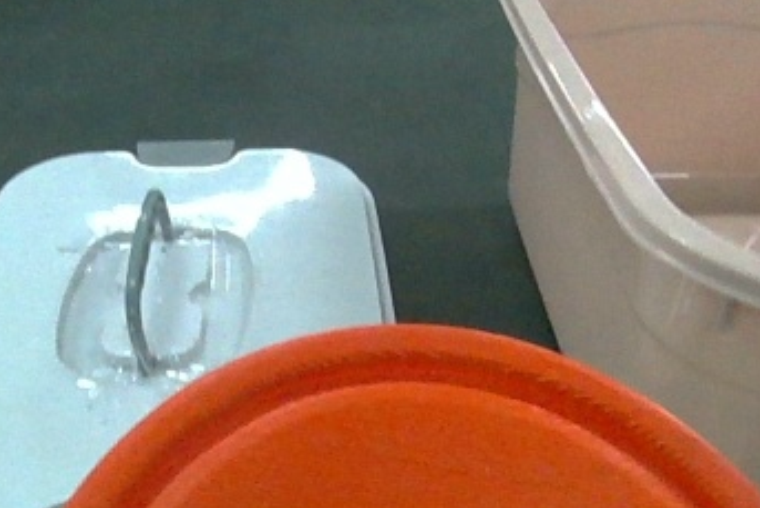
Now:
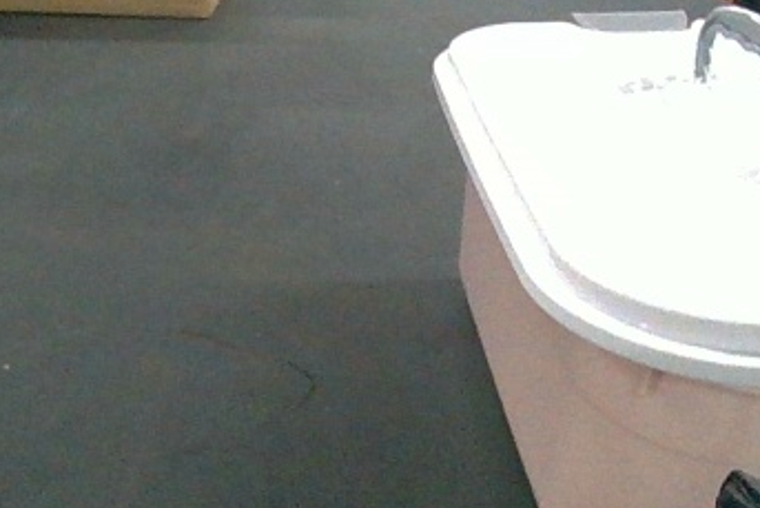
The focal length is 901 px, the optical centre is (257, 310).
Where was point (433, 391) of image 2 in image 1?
[483, 323]
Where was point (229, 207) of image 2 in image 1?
[266, 133]
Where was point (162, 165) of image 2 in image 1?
[197, 91]
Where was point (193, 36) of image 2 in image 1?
out of view
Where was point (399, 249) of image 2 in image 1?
[445, 173]
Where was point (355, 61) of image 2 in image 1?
out of view
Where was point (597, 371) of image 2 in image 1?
[665, 304]
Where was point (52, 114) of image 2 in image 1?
[81, 41]
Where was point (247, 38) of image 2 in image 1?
out of view
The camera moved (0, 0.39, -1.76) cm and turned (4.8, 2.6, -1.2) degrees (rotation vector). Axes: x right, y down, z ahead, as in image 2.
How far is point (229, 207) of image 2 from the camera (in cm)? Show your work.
Match in image 1: (266, 133)
Lens distortion: small
Without the rotation = (266, 133) rotated by (-4.8, -2.6, 1.2) degrees = (228, 210)
Disparity in y = 210 - 207 = 3 px, too small to triangulate
Depth ≈ 69.7 cm
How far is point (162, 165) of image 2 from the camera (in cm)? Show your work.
Match in image 1: (197, 91)
Lens distortion: small
Without the rotation = (197, 91) rotated by (-4.8, -2.6, 1.2) degrees = (161, 167)
Disparity in y = 167 - 165 = 2 px, too small to triangulate
Depth ≈ 76.9 cm
